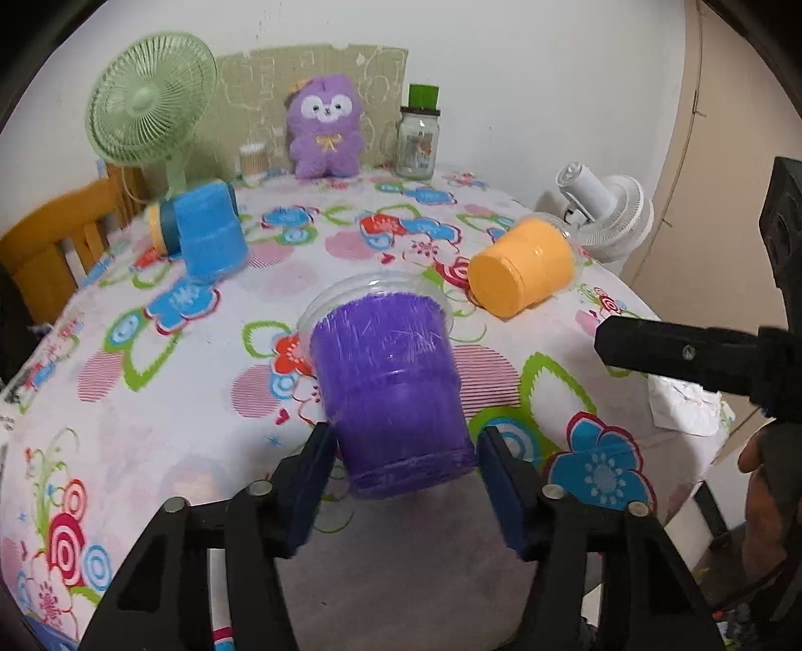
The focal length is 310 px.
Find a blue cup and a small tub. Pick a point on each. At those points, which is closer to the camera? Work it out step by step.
Blue cup: at (210, 234), depth ≈ 21.3 cm
Small tub: at (374, 335), depth ≈ 11.7 cm
Depths: 11.7 < 21.3
Closer: small tub
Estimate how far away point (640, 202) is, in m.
0.522
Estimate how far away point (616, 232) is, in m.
0.591
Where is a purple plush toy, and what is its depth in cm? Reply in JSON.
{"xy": [324, 111], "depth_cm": 41.0}
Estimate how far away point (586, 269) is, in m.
0.328
